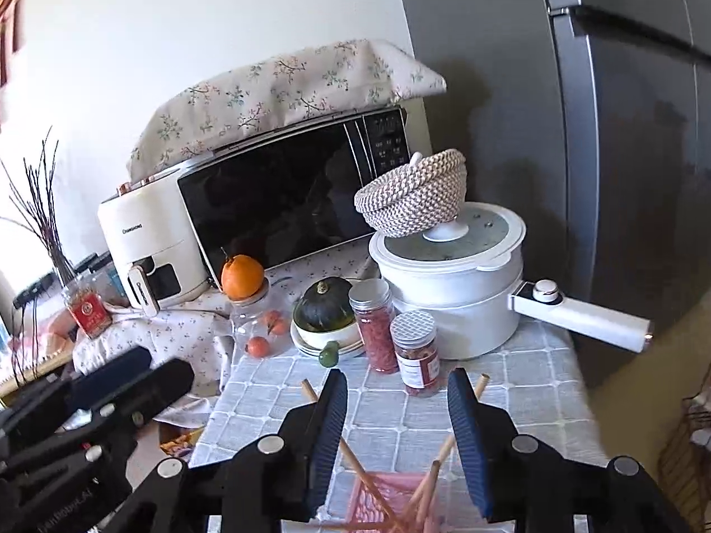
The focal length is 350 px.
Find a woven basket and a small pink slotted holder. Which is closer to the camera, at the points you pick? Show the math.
Woven basket: pixel (423, 193), depth: about 44.4 cm
Small pink slotted holder: pixel (398, 486), depth: about 29.9 cm
Comparison: 29.9 < 44.4
Closer: small pink slotted holder
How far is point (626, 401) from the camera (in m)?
0.706
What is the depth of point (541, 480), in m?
0.069
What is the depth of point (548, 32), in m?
0.384
